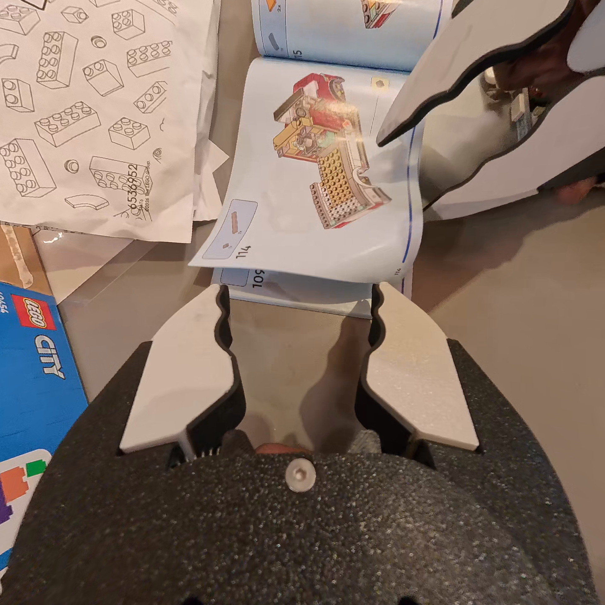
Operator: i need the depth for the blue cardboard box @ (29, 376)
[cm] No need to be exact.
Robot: I'd say 12 cm.
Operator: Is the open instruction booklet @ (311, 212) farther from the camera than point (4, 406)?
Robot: yes
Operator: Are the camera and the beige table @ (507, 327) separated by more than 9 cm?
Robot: yes
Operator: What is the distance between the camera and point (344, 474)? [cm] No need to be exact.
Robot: The camera is 5 cm from point (344, 474).
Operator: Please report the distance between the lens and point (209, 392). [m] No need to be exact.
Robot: It's roughly 0.07 m from the lens.
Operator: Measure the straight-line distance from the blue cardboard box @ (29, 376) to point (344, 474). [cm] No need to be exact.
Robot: Looks like 16 cm.
